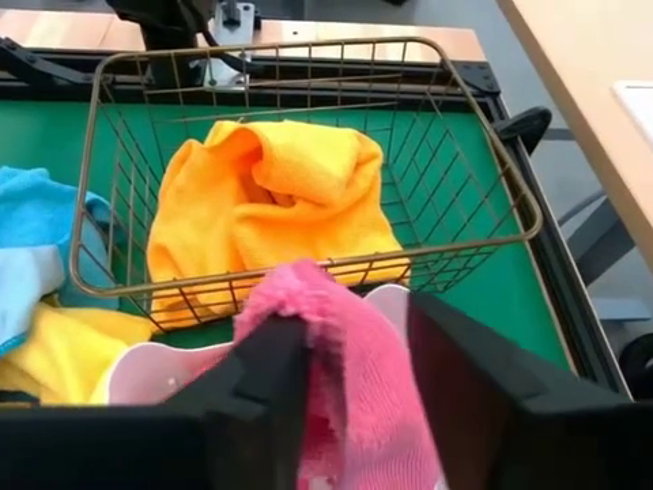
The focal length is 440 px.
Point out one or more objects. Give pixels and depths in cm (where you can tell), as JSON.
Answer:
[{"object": "wire basket", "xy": [476, 162]}, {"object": "hanging towel", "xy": [328, 339]}, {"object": "tub", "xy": [151, 374], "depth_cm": 26.7}, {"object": "heaped towel", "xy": [260, 191]}]

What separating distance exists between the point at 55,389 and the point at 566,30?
77.0 centimetres

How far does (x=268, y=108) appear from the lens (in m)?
0.52

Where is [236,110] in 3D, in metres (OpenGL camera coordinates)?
(-0.106, 0.156, -0.511)

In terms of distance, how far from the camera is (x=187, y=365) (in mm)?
280

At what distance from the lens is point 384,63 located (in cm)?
55.6

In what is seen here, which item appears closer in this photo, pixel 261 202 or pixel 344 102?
pixel 261 202

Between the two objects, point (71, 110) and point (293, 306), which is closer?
point (293, 306)

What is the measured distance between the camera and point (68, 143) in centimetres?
46.1

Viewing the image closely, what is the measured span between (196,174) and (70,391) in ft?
0.58

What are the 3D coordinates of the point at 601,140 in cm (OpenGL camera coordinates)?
(31.5, 11.9, -51.3)

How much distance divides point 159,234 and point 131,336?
7.8 cm

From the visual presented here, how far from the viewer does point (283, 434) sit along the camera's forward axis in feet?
0.23

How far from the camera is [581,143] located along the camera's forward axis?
0.54 metres

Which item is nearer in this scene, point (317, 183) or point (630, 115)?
point (317, 183)

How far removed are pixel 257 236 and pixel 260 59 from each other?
31.9cm

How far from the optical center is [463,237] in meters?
0.43

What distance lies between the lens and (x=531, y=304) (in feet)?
1.30
